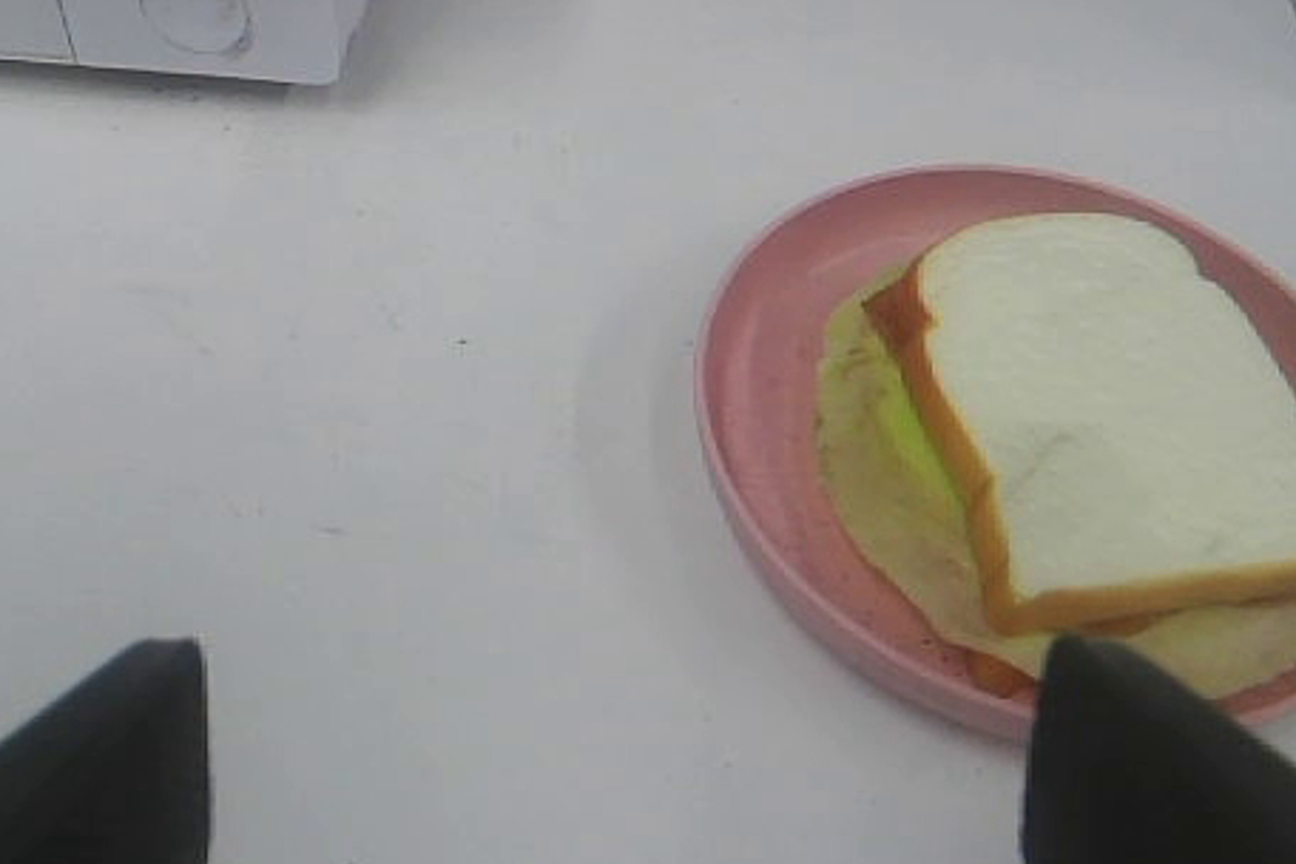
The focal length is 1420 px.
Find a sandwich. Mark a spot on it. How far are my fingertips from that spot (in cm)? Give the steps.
Where the fingertips would meet: pixel (627, 740), depth ≈ 12.0 cm
Sandwich: pixel (1064, 439), depth ≈ 38.7 cm
Forward = object depth - fingertip depth = 38.7 - 12.0 = 26.7 cm
Right of the fingertips ≈ 11.9 cm
Down from the fingertips ≈ -1.3 cm
Straight-line distance = sqrt(forward^2 + right^2 + down^2) = sqrt(26.7^2 + 11.9^2 + (-1.3)^2) = 29.3 cm
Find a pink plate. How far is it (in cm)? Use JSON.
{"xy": [862, 228], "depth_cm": 47.9}
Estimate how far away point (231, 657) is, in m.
0.386
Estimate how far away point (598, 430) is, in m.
0.443
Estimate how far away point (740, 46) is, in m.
0.571
